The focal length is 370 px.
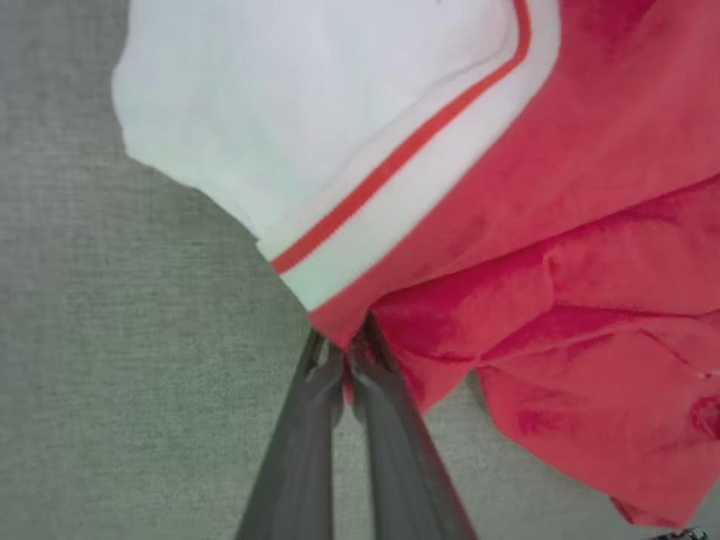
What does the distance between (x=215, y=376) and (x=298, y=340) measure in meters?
0.028

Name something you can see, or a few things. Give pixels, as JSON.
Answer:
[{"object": "garment", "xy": [583, 226]}]

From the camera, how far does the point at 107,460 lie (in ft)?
0.358

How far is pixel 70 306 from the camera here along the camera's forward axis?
102mm

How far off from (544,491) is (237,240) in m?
0.166

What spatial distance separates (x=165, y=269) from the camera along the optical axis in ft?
0.350

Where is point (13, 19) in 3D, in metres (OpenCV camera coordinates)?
(-0.095, -0.069, 0.094)

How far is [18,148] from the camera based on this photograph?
0.314 ft

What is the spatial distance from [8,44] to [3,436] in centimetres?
11.3

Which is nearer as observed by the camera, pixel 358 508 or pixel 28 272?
pixel 28 272

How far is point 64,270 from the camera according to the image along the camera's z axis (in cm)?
10.1

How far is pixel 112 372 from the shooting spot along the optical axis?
10.6 cm

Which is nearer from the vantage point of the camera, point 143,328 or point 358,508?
point 143,328

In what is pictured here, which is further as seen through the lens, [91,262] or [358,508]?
[358,508]

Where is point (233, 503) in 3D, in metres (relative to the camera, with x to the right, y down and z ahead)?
(-0.044, 0.081, 0.120)

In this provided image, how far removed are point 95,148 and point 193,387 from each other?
0.075 metres

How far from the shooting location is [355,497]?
5.15 inches

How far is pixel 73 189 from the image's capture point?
3.92 inches
